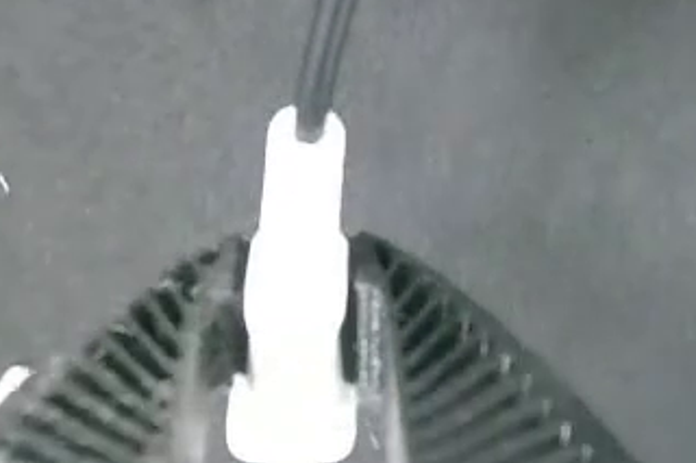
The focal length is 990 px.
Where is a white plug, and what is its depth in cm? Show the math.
Location: (292, 414)
Edge pixels: (244, 304), (346, 304)
Size in the image = 346 - 244 = 102 px
Actual size: about 1.3 cm
Depth = focal length * actual size / size in the image = 990 * 1.3 / 102 = 12.6 cm
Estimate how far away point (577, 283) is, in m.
0.200
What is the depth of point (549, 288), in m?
0.201
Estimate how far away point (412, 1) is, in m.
0.174
